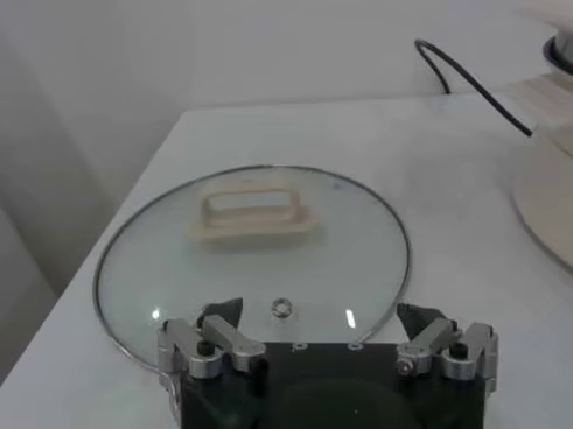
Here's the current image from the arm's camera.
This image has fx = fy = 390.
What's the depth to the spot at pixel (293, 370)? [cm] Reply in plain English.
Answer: It's roughly 14.4 cm from the lens.
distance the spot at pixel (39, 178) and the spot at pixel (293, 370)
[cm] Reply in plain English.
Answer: Straight line: 74.4 cm.
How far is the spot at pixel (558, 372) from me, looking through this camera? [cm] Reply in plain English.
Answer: I'd estimate 23.3 cm.
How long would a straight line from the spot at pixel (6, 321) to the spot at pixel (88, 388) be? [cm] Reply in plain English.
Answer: Roughly 45.3 cm.
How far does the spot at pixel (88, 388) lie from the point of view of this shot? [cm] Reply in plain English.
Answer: Depth: 25.1 cm.
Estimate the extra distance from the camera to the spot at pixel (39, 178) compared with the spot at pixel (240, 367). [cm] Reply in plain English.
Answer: Approximately 57.2 cm.
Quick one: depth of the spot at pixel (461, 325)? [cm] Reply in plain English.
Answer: Roughly 26.7 cm from the viewpoint.
